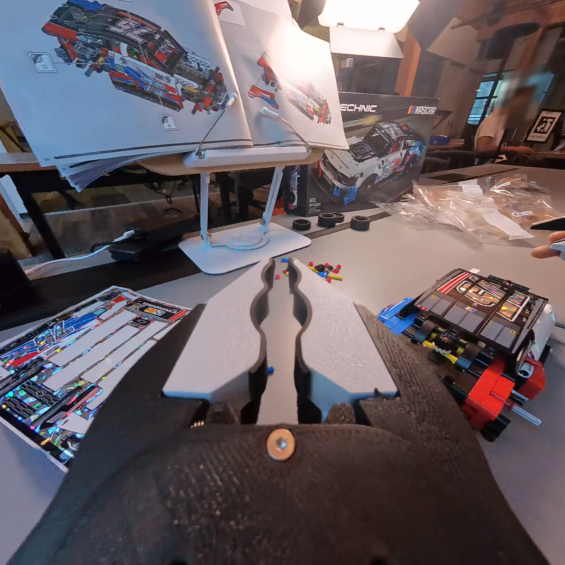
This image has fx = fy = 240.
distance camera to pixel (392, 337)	8.2 cm
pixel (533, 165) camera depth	208.0 cm
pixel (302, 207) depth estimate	61.2 cm
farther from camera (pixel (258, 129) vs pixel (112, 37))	pixel (258, 129)
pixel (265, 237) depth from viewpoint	47.7 cm
